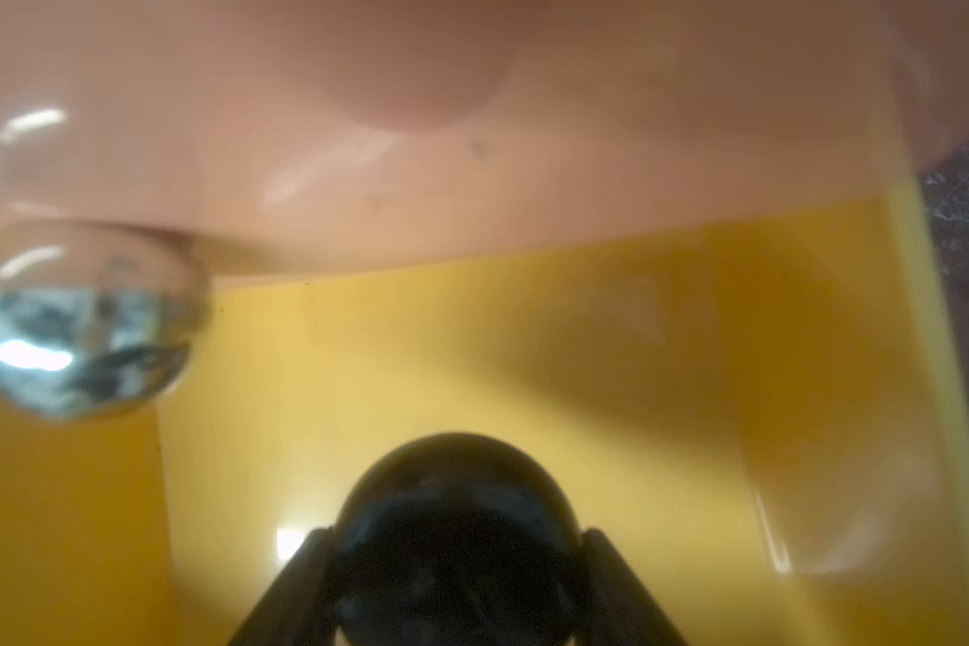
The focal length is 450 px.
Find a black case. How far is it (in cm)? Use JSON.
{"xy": [454, 489], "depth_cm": 7.6}
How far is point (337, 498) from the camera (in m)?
0.16
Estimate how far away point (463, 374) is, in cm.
15.7
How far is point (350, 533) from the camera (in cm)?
7.8
